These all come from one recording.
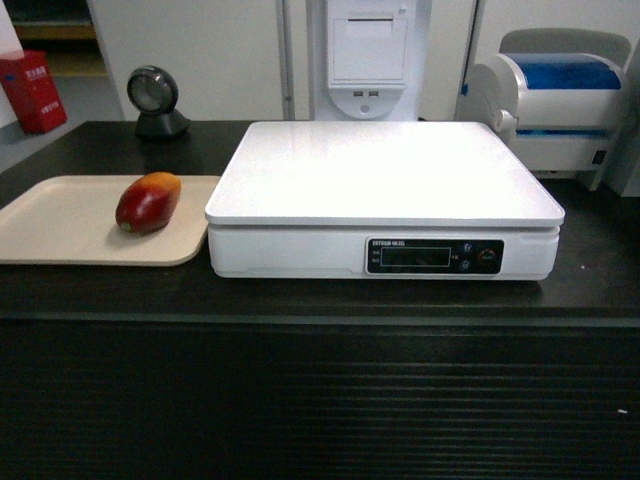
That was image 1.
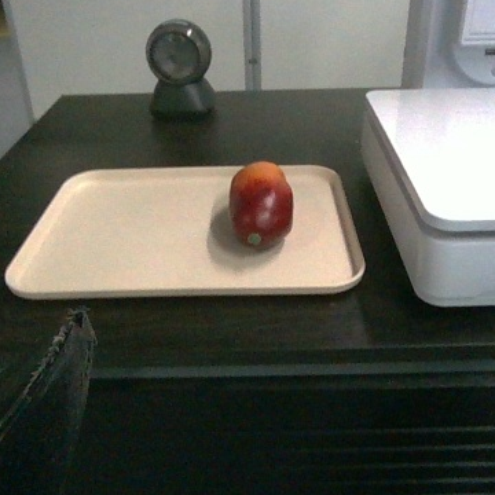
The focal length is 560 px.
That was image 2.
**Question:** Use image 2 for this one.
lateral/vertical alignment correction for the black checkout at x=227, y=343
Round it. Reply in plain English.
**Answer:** Needs 4 cm left and 22 cm down to point at the black checkout at x=227, y=343.

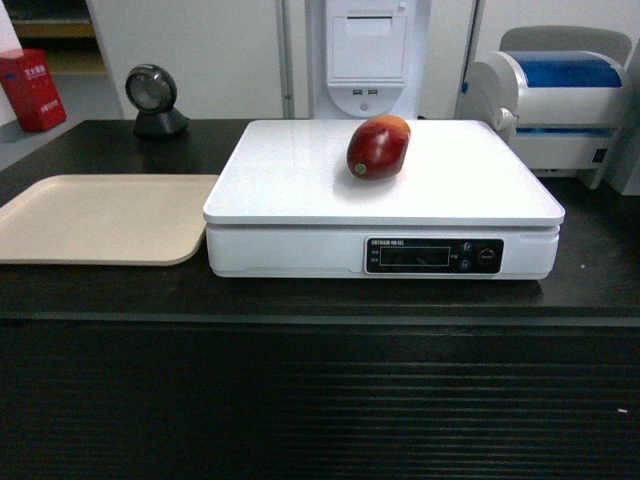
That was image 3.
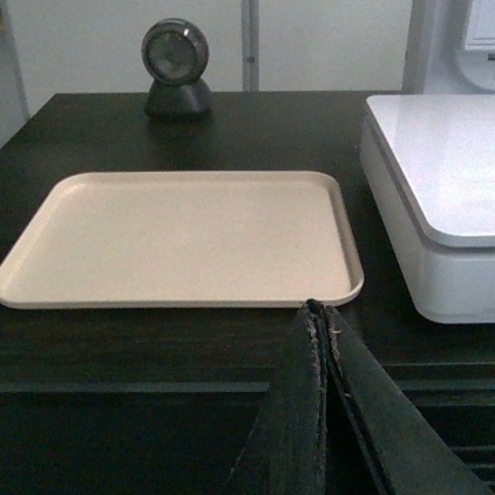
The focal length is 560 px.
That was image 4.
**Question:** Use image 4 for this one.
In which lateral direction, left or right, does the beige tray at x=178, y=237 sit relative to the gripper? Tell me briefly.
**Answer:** Confirmed: left.

